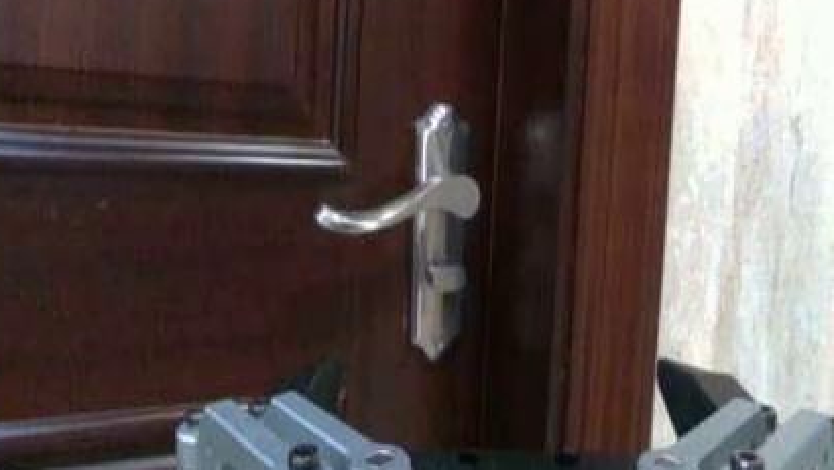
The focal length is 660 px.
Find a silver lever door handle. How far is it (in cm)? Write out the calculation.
Location: (452, 194)
Endpoints: (316, 219), (479, 193)
Size in the image = sqrt((479 - 316)^2 + (219 - 193)^2) = 165 px
Real size ≈ 11.7 cm
Depth = focal length * real size / size in the image = 660 * 11.7 / 165 = 46.8 cm
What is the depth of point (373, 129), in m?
0.49
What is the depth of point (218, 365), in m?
0.46
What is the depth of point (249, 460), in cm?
13.8
